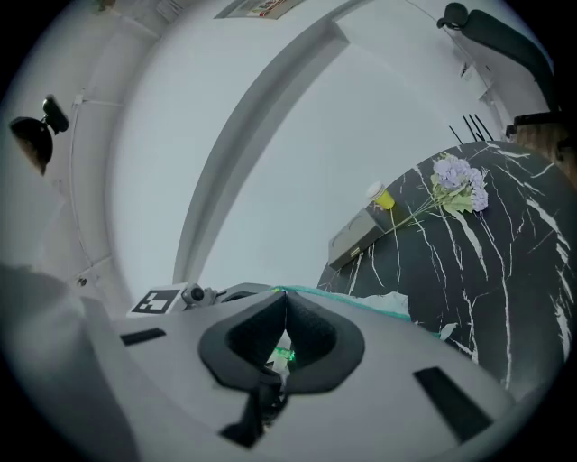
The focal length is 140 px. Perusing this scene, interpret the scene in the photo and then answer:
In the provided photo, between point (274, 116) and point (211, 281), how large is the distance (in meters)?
1.235

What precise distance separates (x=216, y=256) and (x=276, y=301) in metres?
0.956

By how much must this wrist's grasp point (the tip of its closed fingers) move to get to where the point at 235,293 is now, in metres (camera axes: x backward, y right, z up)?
(-0.055, -0.062, -0.035)

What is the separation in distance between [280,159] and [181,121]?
591mm

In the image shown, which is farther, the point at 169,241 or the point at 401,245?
the point at 169,241

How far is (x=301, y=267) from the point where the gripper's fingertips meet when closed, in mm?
718

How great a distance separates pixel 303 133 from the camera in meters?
0.590

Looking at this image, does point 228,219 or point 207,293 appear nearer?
point 207,293

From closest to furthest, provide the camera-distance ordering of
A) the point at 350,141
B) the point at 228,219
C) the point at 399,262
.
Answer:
the point at 399,262, the point at 350,141, the point at 228,219

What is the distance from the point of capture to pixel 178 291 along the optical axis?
0.468 feet

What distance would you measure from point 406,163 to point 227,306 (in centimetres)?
88.5

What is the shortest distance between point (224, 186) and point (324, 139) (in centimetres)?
59.2

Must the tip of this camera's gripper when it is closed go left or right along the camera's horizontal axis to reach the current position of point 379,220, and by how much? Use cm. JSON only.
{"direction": "right", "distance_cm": 36.5}

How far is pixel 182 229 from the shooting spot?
69.2 centimetres

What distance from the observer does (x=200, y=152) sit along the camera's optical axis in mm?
538

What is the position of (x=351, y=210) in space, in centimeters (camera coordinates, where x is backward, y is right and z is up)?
(-65.2, 32.0, 8.1)

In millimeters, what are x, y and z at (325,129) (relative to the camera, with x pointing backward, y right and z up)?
(-567, 179, 471)

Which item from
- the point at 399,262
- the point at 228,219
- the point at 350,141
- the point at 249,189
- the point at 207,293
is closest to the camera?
the point at 207,293

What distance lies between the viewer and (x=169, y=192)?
63.5cm

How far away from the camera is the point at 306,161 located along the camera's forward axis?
62.5 centimetres

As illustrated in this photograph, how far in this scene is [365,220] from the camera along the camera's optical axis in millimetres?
481

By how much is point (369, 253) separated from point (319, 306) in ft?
1.388

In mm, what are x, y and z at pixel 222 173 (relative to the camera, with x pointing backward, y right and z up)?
(-705, -376, 302)

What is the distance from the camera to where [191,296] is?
0.137m

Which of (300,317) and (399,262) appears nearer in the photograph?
(300,317)

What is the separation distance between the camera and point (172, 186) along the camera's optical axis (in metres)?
0.619

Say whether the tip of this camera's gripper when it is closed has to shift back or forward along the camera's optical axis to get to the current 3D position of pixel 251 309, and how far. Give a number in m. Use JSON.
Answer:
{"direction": "back", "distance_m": 0.030}
